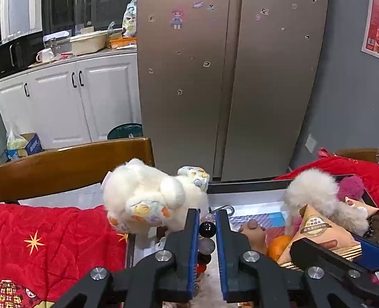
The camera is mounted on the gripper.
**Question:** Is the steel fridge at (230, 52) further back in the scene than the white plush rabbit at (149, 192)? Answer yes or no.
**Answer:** yes

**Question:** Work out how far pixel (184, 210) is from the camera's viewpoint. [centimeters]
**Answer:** Depth: 18.2 cm.

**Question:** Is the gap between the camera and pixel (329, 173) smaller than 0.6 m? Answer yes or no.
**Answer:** yes

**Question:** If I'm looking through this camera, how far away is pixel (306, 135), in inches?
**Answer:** It's about 44.4 in away.

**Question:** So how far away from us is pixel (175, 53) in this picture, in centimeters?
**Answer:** It's roughly 84.0 cm from the lens.

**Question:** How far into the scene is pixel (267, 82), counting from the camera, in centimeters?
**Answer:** Roughly 93.4 cm.

